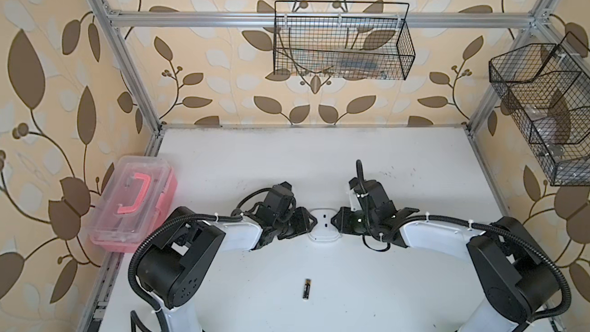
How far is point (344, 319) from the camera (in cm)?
82.5
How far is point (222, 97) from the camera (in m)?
1.172
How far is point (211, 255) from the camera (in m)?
0.512
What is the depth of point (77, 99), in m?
0.846
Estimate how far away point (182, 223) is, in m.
0.525
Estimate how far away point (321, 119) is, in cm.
124.4
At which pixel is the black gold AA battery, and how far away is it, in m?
(307, 287), 0.853 m
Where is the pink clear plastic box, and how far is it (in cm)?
(140, 191), 91.2 cm
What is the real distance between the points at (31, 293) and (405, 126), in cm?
119.5
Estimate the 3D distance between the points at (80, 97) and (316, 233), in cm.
71.3
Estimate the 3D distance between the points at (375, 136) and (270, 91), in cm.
41.6
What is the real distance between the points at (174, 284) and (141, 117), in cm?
88.0
